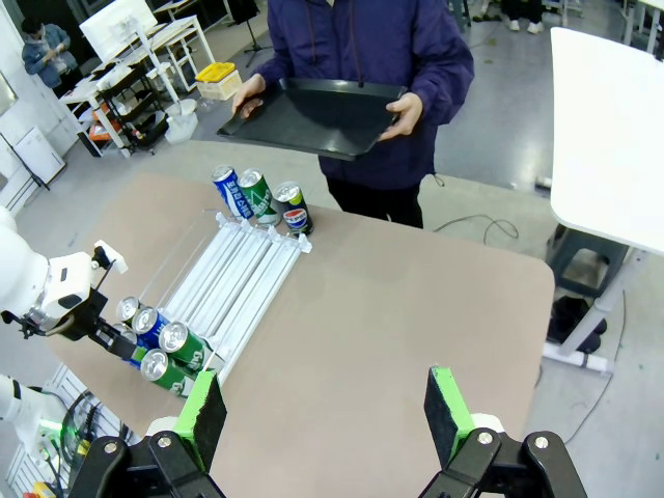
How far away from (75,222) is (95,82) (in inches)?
44.82

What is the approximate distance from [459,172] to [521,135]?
0.563 m

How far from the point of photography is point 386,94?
0.685 meters

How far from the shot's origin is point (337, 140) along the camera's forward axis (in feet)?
2.071

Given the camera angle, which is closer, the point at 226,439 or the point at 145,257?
the point at 226,439

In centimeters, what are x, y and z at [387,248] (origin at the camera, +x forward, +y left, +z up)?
(71.1, -10.3, 1.9)

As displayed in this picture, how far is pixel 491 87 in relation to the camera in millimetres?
2416

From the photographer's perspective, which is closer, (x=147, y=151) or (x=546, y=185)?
(x=546, y=185)

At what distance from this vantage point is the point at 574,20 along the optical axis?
2.887 meters

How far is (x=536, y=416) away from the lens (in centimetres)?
122.4

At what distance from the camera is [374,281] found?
0.676 metres

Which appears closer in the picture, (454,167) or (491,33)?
(454,167)

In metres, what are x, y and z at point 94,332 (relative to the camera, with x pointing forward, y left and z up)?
(0.453, 0.336, -0.104)

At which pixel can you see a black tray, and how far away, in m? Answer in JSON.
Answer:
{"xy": [312, 115], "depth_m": 0.698}

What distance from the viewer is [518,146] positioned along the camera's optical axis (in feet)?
6.629

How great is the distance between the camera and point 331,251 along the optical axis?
735 mm

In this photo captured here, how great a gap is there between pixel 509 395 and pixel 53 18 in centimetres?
475.3

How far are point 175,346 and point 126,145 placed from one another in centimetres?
291.5
